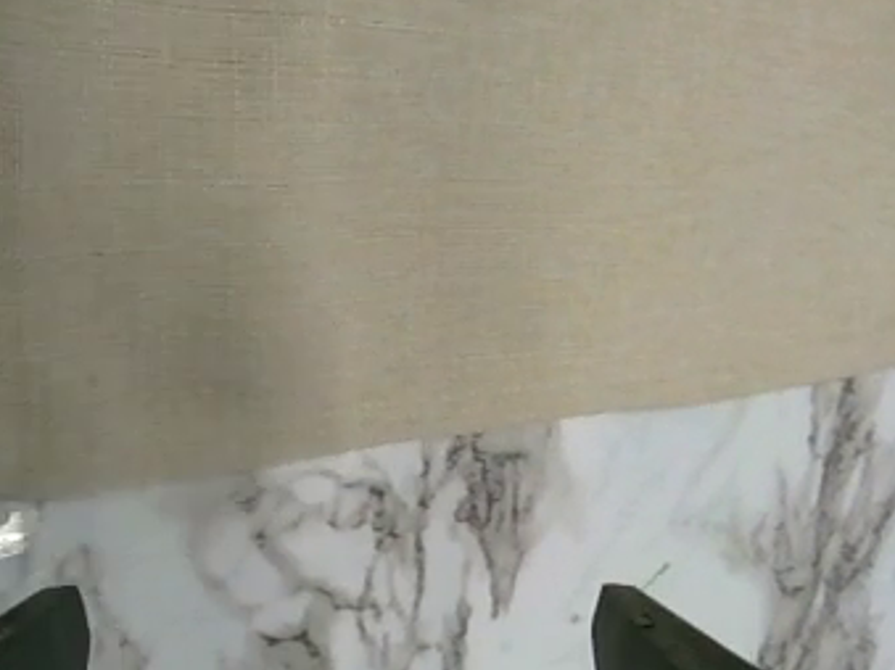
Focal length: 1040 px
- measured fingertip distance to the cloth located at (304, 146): 80mm.
